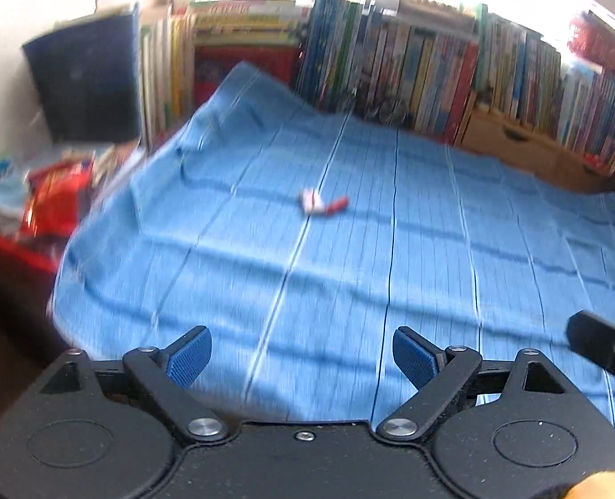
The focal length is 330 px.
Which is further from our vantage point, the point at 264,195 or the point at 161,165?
the point at 264,195

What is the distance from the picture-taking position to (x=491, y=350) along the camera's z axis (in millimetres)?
307

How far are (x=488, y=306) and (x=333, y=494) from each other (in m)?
0.37

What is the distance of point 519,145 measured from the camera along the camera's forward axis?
60.3 cm

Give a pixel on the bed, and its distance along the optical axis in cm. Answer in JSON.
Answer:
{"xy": [440, 255], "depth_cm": 39.6}

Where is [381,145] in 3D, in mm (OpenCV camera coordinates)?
(137, -192, 585)

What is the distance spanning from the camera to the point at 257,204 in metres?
0.43

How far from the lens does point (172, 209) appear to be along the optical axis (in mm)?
401

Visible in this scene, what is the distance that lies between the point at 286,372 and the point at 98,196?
29.9 cm

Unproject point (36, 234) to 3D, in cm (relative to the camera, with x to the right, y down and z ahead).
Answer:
(-29.8, -1.7, 27.6)

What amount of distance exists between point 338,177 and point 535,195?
0.42m

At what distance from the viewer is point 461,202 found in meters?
0.49

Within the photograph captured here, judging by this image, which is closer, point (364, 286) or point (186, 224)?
point (364, 286)

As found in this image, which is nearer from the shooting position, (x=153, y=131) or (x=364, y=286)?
(x=364, y=286)

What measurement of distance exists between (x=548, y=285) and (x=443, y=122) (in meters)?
0.44

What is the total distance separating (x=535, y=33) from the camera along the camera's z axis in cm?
48.2

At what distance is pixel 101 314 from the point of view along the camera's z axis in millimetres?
284

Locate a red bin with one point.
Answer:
(17, 224)

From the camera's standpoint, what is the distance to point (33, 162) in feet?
1.24
